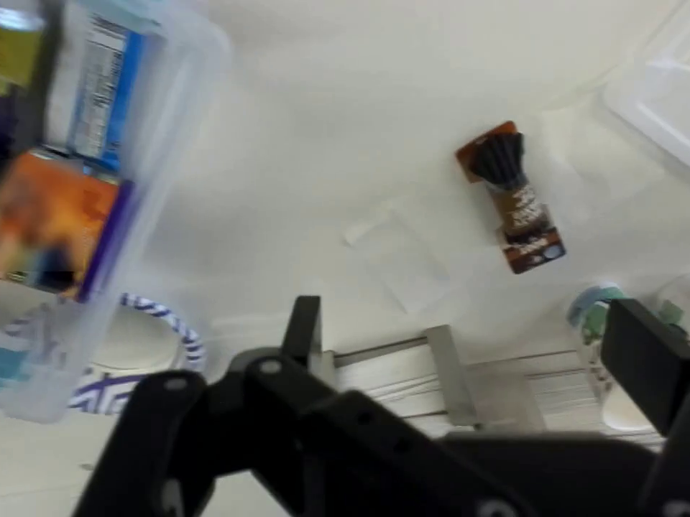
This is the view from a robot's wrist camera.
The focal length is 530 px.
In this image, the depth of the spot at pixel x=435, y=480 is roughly 2.9 inches.
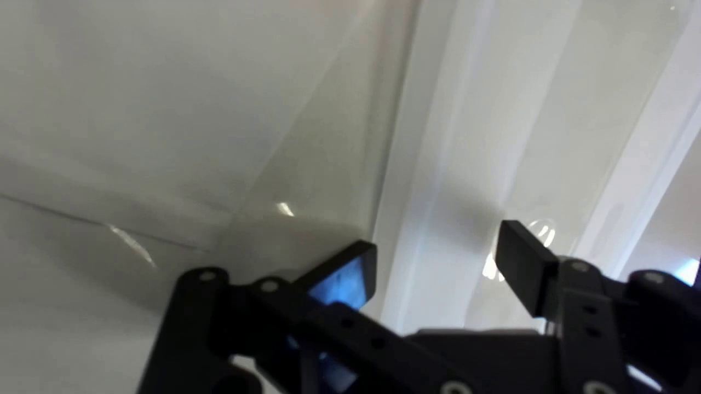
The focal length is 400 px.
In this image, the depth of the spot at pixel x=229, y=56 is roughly 3.9 inches.
